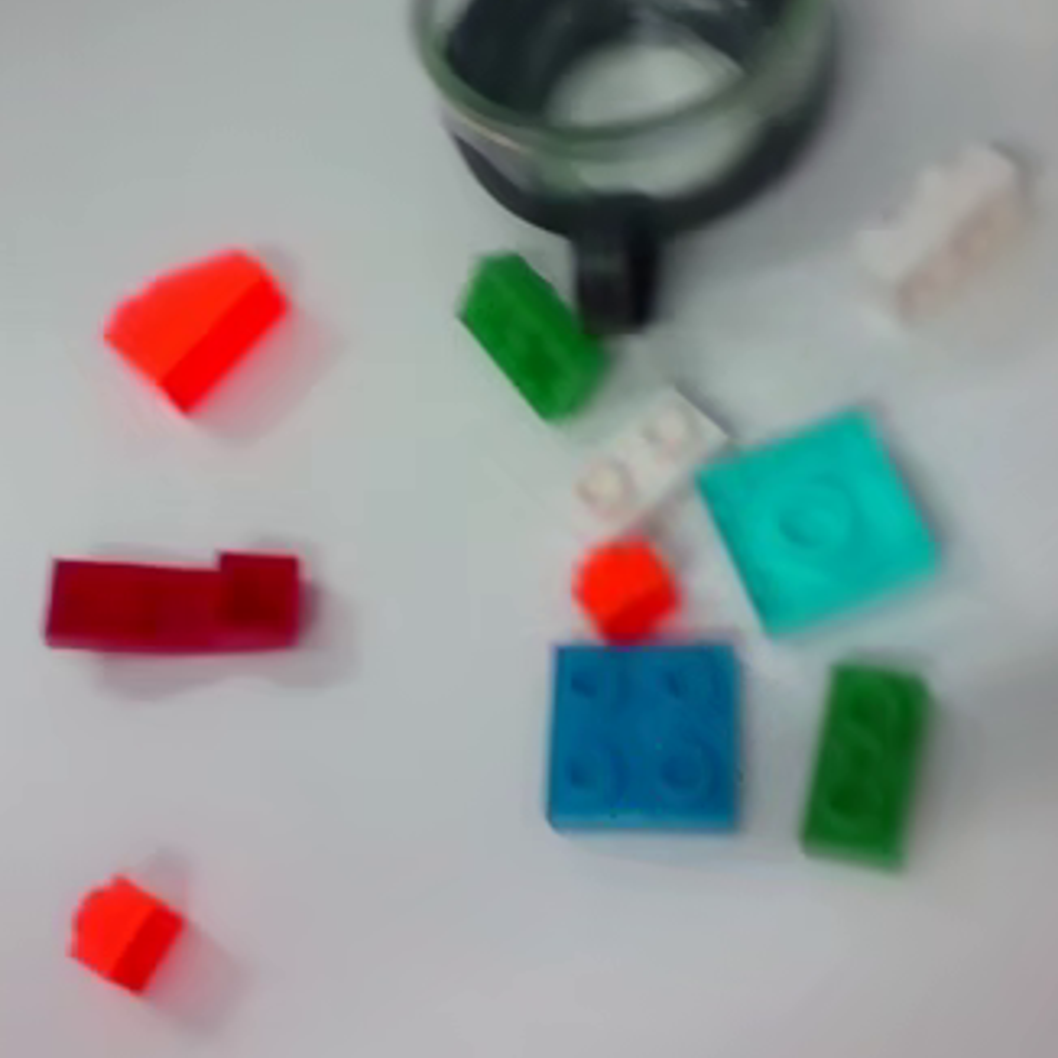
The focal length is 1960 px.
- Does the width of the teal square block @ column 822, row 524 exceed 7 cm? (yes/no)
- no
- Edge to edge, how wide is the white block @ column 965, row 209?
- 1.9 cm
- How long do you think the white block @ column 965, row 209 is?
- 3.3 cm
